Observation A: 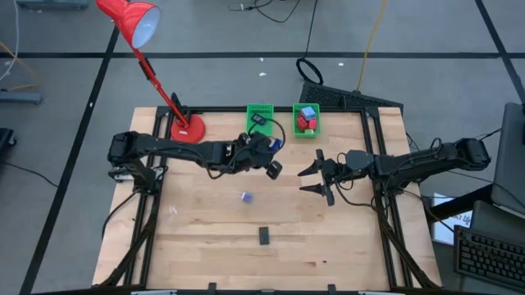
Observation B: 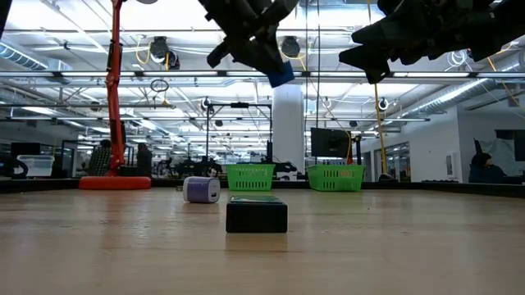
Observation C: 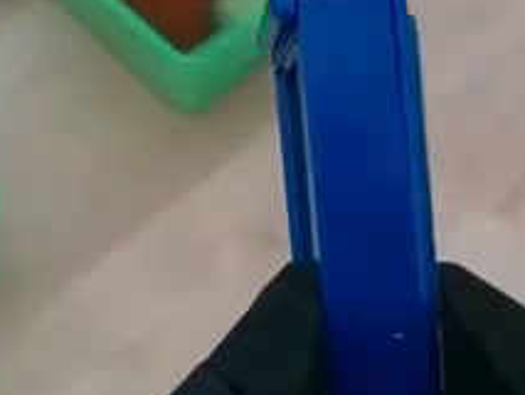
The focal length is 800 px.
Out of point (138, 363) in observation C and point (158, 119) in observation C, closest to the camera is point (138, 363) in observation C.
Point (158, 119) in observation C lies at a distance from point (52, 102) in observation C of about 4.9 cm.
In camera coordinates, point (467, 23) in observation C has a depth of 40.7 cm.
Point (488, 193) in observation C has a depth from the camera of 35.6 cm.
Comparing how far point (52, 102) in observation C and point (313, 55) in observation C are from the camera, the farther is point (52, 102) in observation C.
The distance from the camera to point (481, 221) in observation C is 34.8 cm.
